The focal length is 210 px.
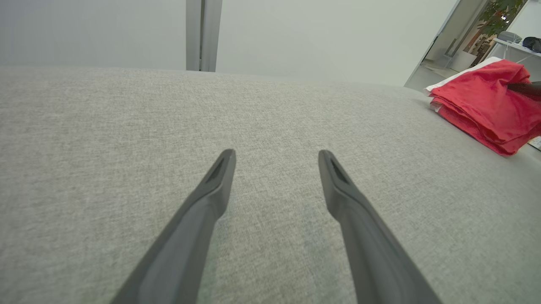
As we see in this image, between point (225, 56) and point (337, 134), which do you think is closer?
point (337, 134)

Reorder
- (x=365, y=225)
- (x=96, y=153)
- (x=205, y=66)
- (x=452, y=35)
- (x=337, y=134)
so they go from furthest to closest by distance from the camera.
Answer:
(x=452, y=35) → (x=205, y=66) → (x=337, y=134) → (x=96, y=153) → (x=365, y=225)

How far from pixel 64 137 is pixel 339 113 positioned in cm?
23.9

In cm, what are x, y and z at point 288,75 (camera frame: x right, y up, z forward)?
(6.0, 23.0, 68.3)

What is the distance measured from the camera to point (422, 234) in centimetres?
12.9

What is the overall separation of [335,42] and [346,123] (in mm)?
575

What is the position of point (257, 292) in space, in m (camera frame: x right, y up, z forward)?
(-0.005, -0.062, 0.084)

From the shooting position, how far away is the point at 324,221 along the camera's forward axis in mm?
118

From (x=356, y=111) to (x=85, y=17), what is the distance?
1.731 ft

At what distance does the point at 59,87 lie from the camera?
161 mm

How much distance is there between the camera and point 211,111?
0.592ft

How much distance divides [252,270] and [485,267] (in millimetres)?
151

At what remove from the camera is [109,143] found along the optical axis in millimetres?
125

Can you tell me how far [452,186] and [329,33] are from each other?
613mm

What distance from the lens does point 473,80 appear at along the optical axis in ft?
1.112

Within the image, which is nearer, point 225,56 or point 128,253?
point 128,253

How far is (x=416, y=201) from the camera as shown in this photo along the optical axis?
15.1cm

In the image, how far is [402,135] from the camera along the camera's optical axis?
23.4 centimetres

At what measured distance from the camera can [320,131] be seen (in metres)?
0.195

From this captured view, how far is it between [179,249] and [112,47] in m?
0.542

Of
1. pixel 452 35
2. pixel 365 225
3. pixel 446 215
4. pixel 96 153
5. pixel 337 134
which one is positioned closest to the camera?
pixel 365 225

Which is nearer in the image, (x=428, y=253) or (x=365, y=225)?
(x=365, y=225)

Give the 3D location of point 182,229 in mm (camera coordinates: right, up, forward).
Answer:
(-28, -27, 64)
